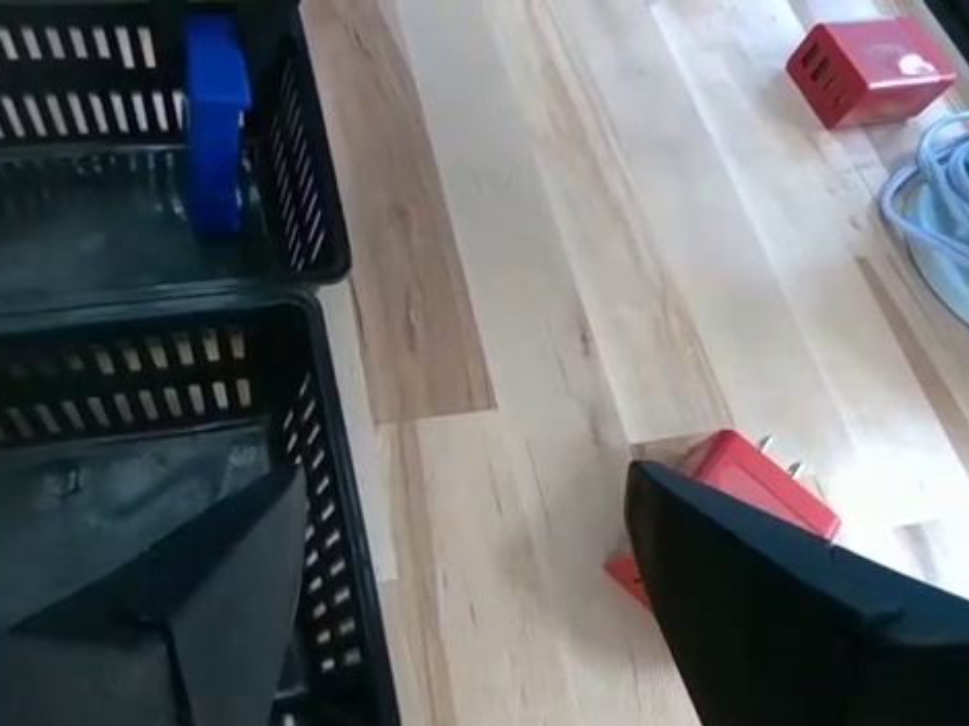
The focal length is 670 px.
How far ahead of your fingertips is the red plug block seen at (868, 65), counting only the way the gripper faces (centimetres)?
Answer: 23.9 cm or so.
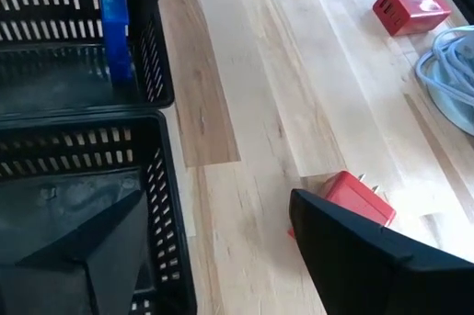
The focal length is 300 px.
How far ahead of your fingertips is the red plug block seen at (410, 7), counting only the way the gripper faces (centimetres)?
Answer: 23.2 cm or so.
